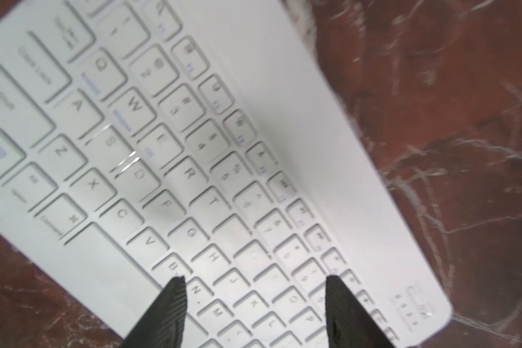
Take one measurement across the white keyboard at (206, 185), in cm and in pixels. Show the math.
Actual span ≈ 14.8 cm
Endpoints: (78, 298), (324, 83)
Span in the image = sqrt((324 - 78)^2 + (298 - 83)^2) = 327 px
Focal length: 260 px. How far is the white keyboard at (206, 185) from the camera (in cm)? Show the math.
Distance from the camera = focal length * actual span / span in the image = 260 * 14.8 / 327 = 11.8 cm
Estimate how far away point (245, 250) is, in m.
0.126
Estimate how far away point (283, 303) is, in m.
0.136
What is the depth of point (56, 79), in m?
0.098
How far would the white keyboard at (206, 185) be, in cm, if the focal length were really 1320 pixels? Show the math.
Distance from the camera = focal length * actual span / span in the image = 1320 * 14.8 / 327 = 59.7 cm
